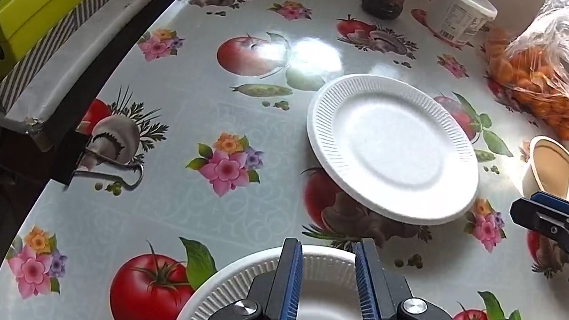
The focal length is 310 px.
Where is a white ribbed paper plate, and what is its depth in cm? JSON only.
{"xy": [392, 147], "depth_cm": 28.3}
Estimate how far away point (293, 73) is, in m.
0.309
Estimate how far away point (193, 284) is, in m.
0.184
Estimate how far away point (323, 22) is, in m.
0.380
